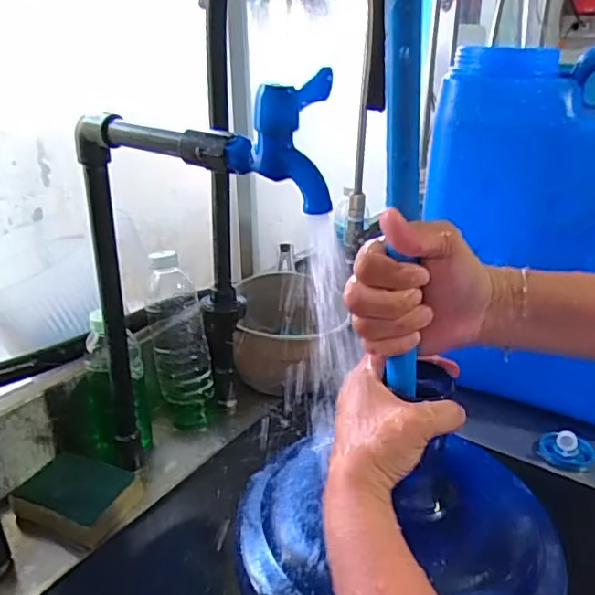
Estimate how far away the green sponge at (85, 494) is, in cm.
56.5
